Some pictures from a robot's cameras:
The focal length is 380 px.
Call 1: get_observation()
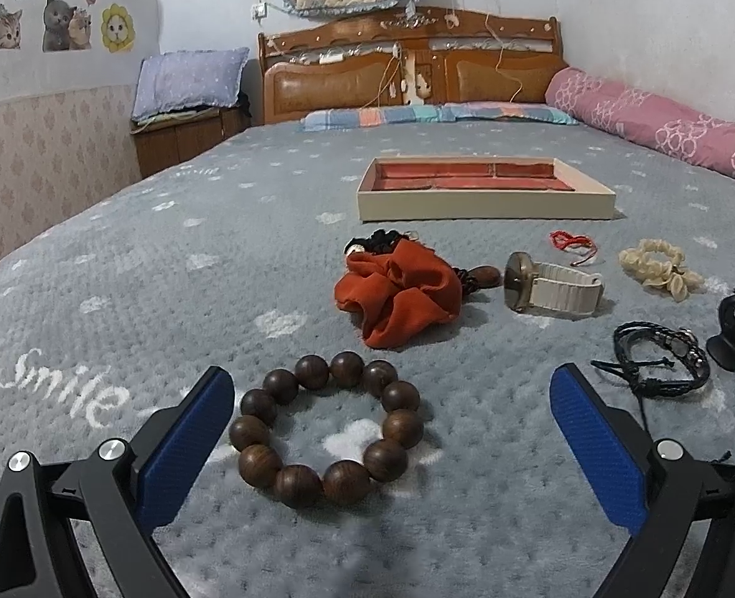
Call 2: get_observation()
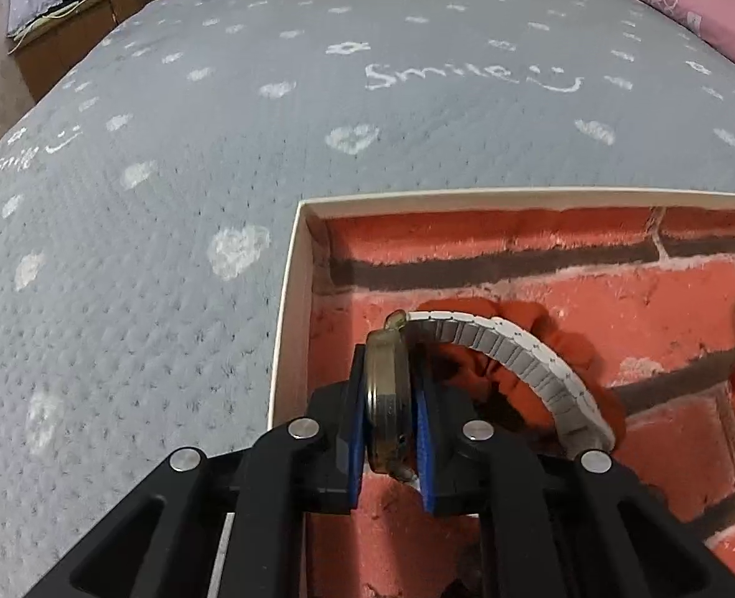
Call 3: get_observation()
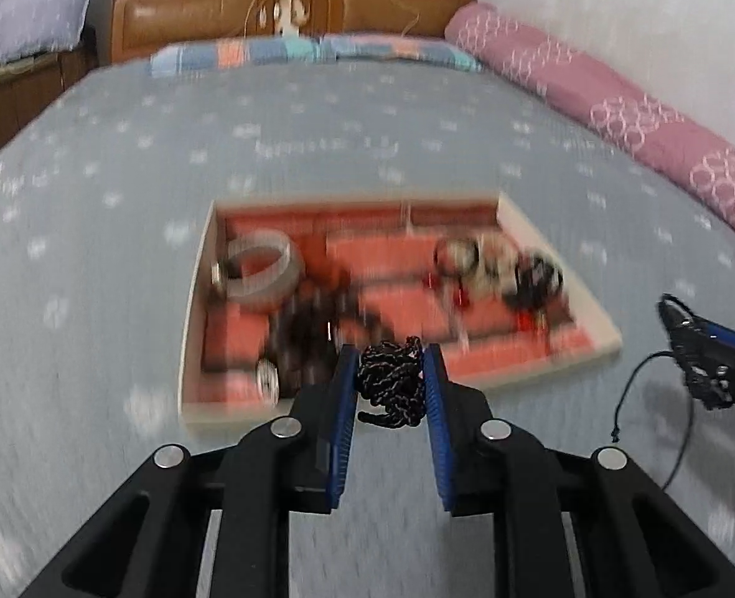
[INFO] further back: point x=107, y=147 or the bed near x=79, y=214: point x=107, y=147
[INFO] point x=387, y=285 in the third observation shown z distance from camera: 344 millimetres
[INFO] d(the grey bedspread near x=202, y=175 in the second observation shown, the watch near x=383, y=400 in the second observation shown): 241 millimetres
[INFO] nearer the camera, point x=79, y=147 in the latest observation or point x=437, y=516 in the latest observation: point x=437, y=516 in the latest observation
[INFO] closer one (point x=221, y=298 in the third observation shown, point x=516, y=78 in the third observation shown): point x=221, y=298 in the third observation shown
